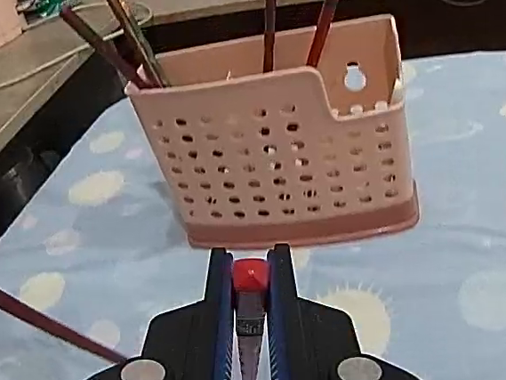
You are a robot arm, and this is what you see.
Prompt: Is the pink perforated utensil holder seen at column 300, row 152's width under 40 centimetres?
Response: yes

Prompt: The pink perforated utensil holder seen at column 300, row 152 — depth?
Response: 37.1 centimetres

